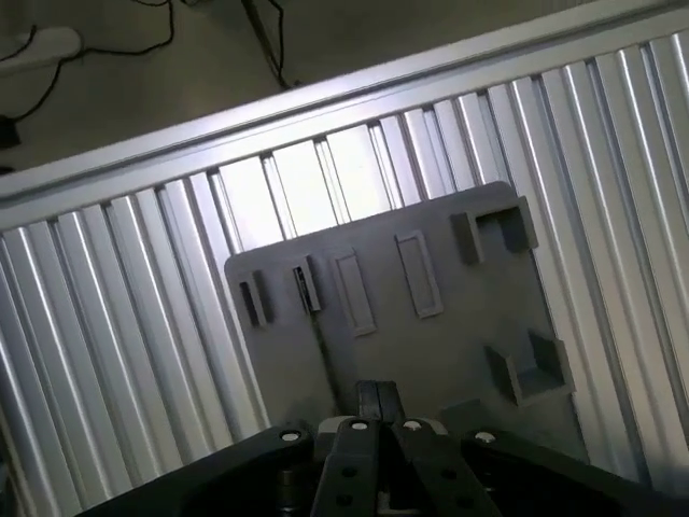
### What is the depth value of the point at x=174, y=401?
The camera is 12.0 in from the point at x=174, y=401.

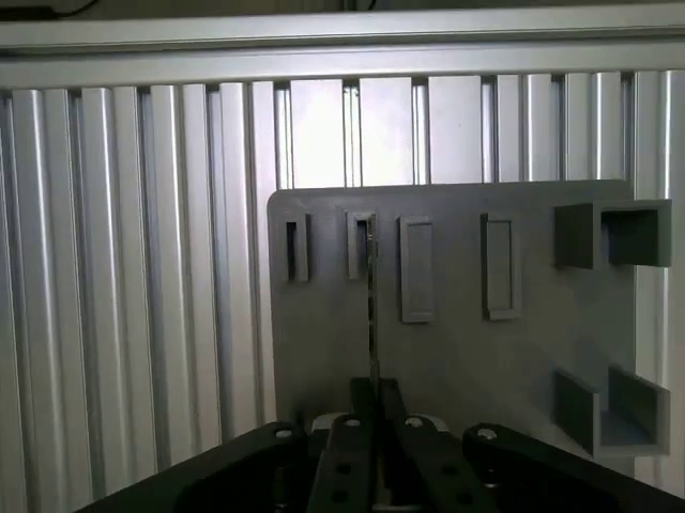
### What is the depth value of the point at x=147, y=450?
The camera is 9.8 in from the point at x=147, y=450.

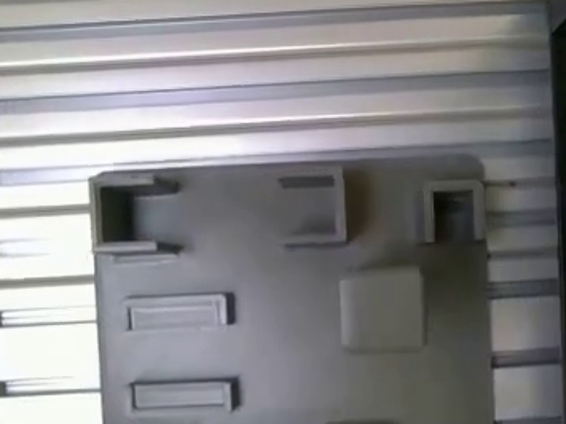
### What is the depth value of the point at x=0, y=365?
The camera is 14.3 in from the point at x=0, y=365.

